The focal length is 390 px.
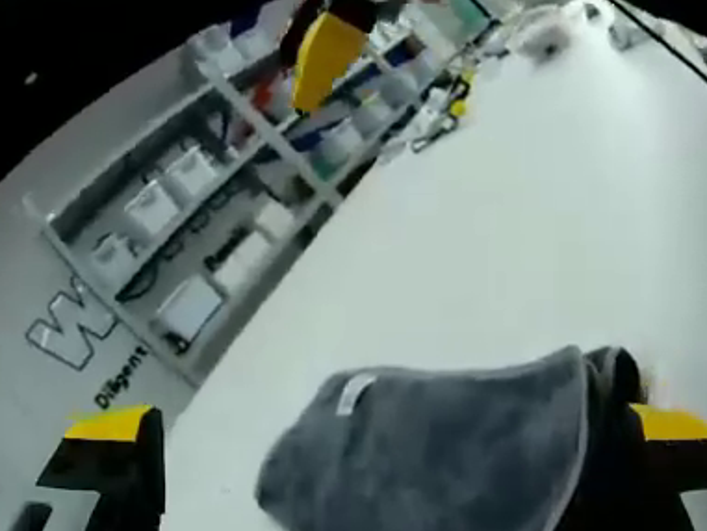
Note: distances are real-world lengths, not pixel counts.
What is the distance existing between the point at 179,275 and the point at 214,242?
0.379 meters

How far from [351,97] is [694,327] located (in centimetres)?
413.6

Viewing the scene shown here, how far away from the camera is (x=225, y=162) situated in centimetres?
276.2

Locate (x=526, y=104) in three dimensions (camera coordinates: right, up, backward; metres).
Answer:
(0.344, 0.320, -0.688)

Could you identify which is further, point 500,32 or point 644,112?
point 500,32

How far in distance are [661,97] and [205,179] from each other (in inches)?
90.71

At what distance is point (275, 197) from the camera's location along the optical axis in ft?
10.248

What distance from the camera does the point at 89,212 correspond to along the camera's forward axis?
2192mm

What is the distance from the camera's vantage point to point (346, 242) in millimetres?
953

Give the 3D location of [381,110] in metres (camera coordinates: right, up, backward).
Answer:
(0.239, 1.394, -3.355)

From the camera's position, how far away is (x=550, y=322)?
0.280 m

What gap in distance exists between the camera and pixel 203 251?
2765 mm

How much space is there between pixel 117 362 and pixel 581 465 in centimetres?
275.8

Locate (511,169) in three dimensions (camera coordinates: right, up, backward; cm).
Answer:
(22.9, 13.8, -53.0)

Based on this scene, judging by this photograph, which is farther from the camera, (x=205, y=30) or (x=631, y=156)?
(x=205, y=30)

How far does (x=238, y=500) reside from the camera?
1.390 feet

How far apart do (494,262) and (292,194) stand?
9.701 ft

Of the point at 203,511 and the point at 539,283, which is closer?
the point at 539,283

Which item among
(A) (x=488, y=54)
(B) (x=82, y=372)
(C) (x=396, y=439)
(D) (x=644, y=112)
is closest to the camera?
(C) (x=396, y=439)

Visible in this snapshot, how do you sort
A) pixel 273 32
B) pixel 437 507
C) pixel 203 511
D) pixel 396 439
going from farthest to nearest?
pixel 273 32
pixel 203 511
pixel 396 439
pixel 437 507

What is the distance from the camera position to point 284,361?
667 millimetres

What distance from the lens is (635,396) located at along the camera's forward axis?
177mm

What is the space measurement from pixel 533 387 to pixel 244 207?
3022mm
